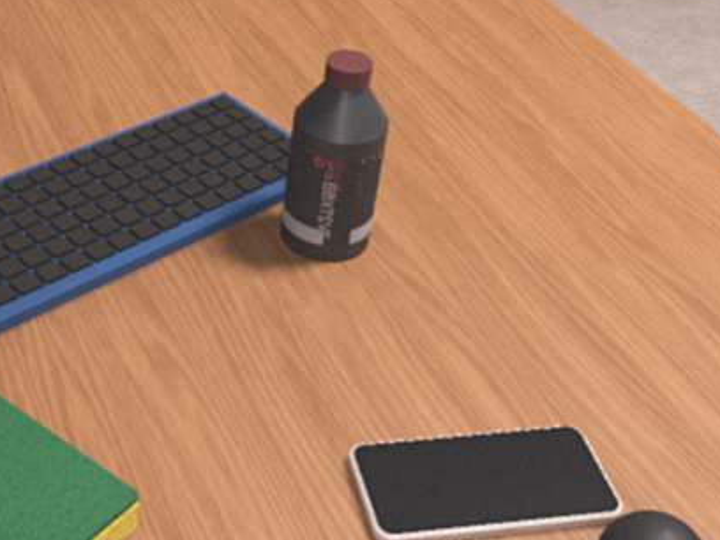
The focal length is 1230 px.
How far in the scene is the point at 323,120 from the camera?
0.783 m

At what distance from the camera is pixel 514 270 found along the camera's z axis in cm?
86.3

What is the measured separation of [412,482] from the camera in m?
0.685

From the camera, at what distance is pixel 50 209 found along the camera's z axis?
0.820 meters

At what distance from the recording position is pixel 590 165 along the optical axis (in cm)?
98.5

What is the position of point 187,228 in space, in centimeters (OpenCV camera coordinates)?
(-11.7, -2.8, 82.9)

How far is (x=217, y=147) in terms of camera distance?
908 mm

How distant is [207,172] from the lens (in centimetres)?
88.4

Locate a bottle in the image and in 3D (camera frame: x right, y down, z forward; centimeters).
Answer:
(334,163), at (-1.7, -6.9, 79.2)

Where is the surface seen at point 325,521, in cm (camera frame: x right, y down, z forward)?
(-1.9, 13.6, 66.5)

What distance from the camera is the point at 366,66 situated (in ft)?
2.554
